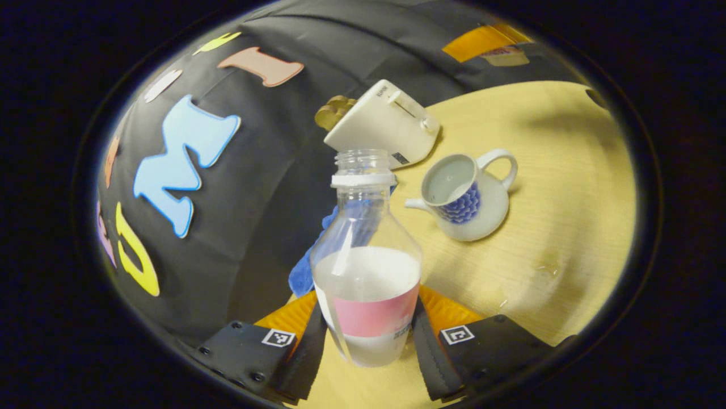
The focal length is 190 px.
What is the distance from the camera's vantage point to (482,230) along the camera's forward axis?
0.466 ft

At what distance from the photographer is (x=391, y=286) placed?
0.08 metres

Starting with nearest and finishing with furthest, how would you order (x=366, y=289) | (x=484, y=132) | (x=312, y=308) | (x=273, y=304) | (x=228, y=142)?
(x=366, y=289)
(x=312, y=308)
(x=484, y=132)
(x=228, y=142)
(x=273, y=304)

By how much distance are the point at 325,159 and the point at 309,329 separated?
44.4 cm

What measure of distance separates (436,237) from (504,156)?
13.7 centimetres

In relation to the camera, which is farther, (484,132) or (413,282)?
(484,132)

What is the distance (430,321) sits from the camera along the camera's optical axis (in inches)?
3.12

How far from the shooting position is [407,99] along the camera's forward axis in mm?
263

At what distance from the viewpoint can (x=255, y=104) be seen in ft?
1.11

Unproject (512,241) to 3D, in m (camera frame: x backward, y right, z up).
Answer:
(-0.132, 0.148, -0.037)

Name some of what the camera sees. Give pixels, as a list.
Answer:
- uncovered teapot (465, 199)

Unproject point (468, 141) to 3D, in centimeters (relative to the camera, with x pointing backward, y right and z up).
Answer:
(-25.2, 17.9, 13.0)

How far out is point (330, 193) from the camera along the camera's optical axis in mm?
476

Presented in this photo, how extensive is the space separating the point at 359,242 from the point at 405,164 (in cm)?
28.2

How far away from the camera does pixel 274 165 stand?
0.40 meters

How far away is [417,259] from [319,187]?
1.346ft

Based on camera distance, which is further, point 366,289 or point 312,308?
point 312,308

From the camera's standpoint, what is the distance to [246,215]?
0.40 m
